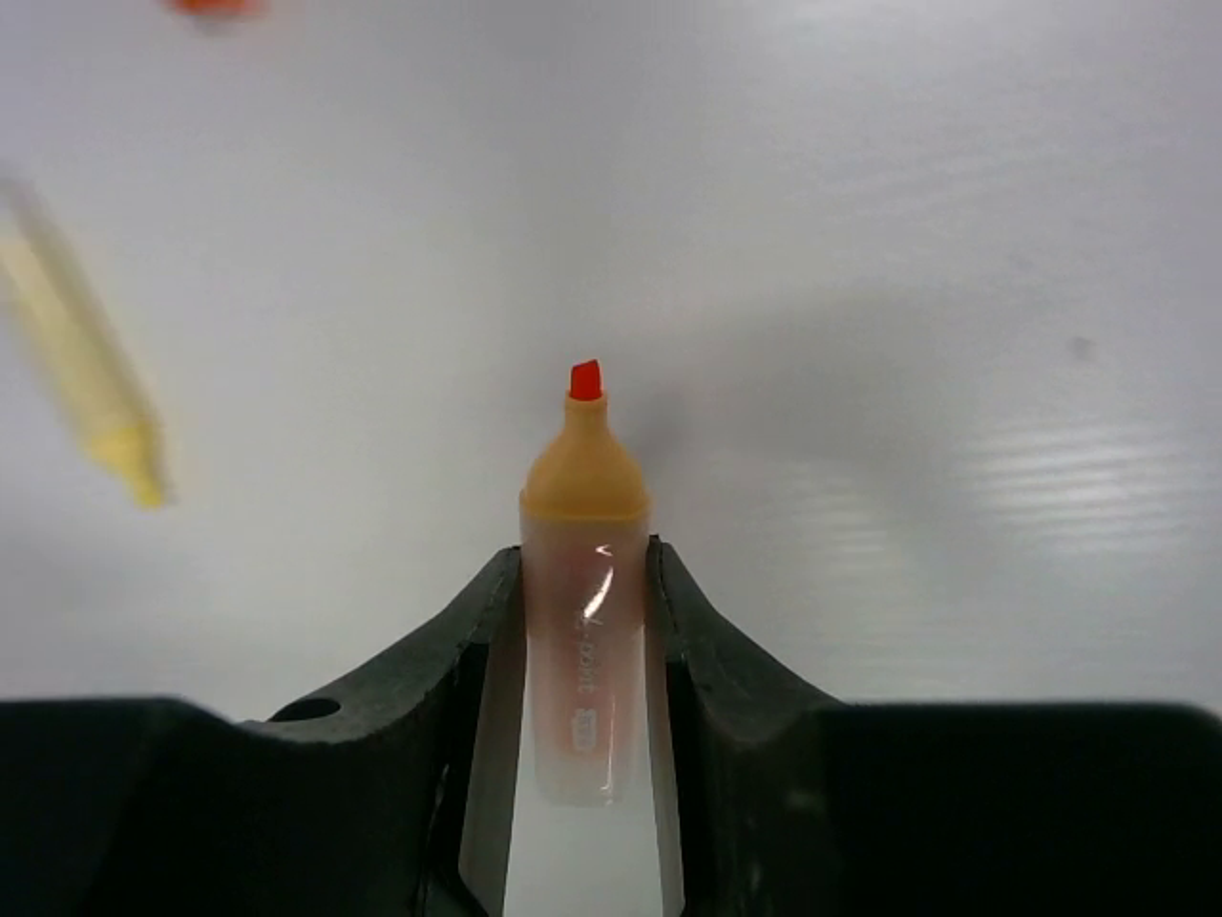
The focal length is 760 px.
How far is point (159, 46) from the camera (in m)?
0.193
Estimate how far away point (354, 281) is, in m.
0.203
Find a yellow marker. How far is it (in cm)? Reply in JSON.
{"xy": [111, 421], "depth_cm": 22.7}
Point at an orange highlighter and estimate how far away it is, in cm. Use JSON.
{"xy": [583, 505], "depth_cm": 14.2}
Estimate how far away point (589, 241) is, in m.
0.183
